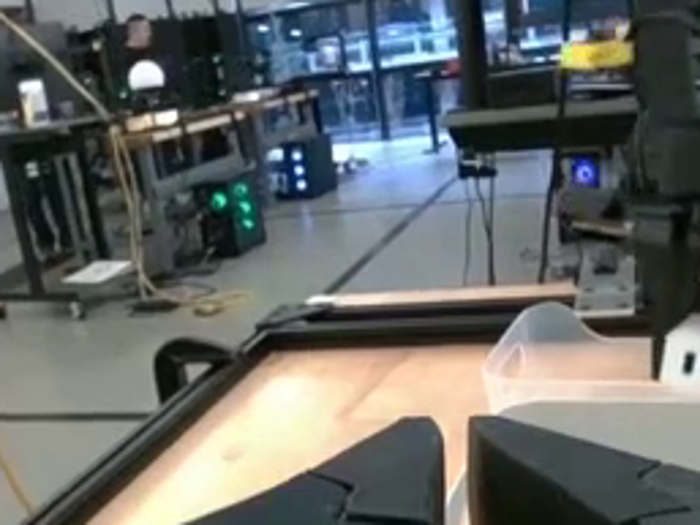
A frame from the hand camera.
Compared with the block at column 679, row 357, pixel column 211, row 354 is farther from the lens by 31.4 centimeters.
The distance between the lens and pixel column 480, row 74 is 139.6 centimeters.
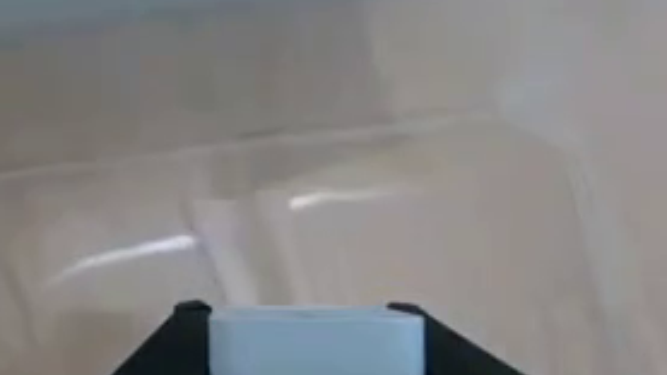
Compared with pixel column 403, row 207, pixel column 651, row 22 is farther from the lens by 3.2 centimeters.
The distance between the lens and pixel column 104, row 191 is 16.5 centimeters.
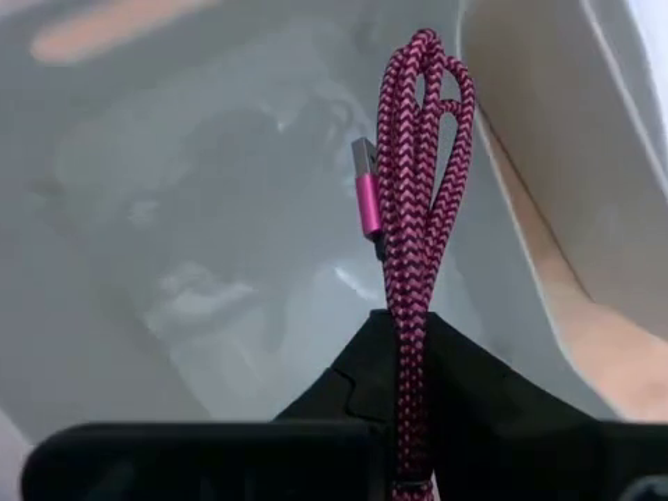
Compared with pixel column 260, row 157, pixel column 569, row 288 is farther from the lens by 3.1 centimeters.
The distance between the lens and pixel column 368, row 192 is 10.0 centimeters.
